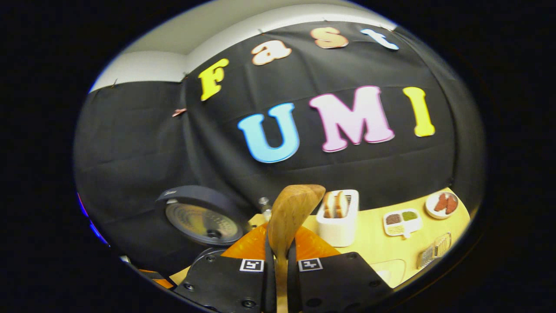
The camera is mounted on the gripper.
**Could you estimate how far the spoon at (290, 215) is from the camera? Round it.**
approximately 8 centimeters

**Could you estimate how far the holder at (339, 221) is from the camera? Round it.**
approximately 35 centimeters

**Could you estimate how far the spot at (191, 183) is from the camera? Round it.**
approximately 101 centimeters

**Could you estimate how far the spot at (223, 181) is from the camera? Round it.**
approximately 101 centimeters

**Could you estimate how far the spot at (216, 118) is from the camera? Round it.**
approximately 88 centimeters

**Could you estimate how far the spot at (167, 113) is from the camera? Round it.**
approximately 89 centimeters

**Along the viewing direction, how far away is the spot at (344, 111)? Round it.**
approximately 55 centimeters

